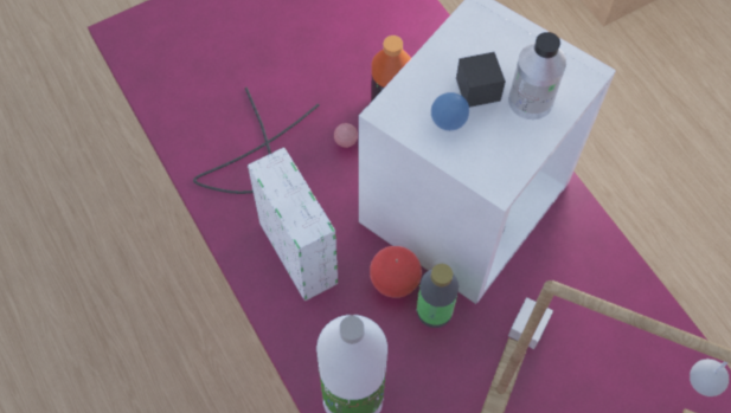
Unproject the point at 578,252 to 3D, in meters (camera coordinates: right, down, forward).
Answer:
(0.334, 0.072, 1.509)

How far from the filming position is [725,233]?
2255 mm

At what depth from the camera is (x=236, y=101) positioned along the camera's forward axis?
163.1 cm

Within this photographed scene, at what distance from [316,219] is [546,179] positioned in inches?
17.08

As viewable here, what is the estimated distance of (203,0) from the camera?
1.73m

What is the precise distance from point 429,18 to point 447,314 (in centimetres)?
58.4

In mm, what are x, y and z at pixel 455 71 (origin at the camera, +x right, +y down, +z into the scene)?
(120, -181, 1273)

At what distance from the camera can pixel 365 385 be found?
119.6cm

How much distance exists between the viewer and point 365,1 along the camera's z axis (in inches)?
68.03

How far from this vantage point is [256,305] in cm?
146.5

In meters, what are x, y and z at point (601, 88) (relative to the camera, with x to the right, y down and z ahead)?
(0.311, -0.156, 1.262)

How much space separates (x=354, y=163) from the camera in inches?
62.10

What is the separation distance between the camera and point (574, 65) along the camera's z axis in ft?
4.19

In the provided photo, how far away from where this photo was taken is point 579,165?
2334 millimetres
